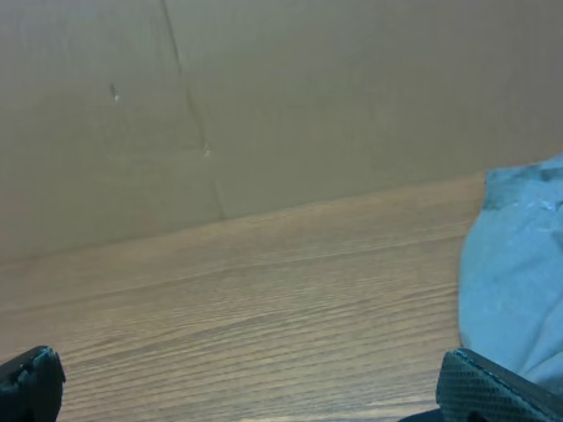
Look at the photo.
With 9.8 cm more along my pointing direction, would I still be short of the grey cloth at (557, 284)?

yep

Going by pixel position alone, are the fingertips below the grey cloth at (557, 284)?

yep

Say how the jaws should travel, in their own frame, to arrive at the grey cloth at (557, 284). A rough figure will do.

right: 23 cm, down: 10 cm, forward: 19 cm

